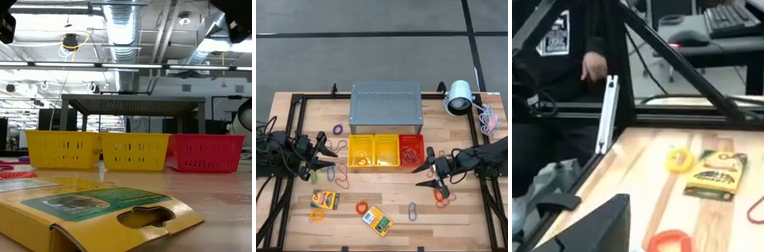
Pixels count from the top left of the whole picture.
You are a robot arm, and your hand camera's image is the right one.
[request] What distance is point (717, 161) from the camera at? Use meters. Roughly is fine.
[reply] 0.54 m
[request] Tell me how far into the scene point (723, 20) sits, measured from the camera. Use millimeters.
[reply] 1151 mm
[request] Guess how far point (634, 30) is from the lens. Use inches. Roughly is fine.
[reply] 25 in
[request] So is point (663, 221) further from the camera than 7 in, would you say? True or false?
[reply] true
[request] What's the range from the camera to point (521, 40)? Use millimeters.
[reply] 723 mm
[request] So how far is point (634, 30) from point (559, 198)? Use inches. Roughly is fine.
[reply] 12 in
